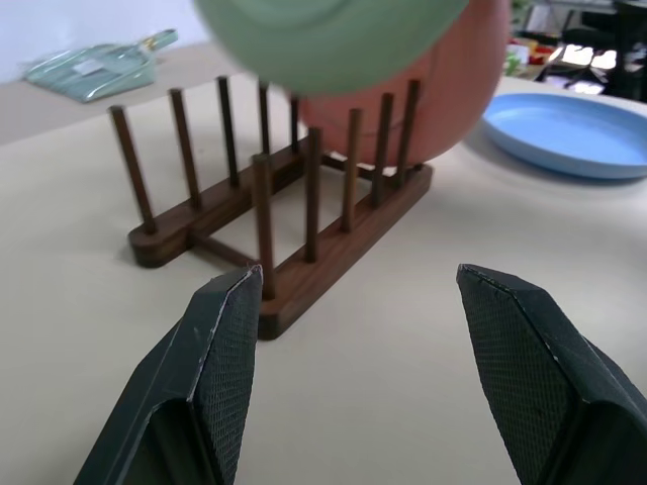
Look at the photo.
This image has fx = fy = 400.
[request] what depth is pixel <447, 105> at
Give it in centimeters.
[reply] Pixel <447, 105> sits about 27.7 centimeters away.
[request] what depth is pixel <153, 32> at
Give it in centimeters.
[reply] Pixel <153, 32> sits about 64.8 centimeters away.
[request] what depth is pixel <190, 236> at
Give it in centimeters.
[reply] Pixel <190, 236> sits about 26.7 centimeters away.
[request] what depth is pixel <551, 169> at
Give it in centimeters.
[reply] Pixel <551, 169> sits about 38.2 centimeters away.
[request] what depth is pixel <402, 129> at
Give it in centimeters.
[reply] Pixel <402, 129> sits about 28.9 centimeters away.
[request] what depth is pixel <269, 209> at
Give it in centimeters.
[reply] Pixel <269, 209> sits about 19.3 centimeters away.
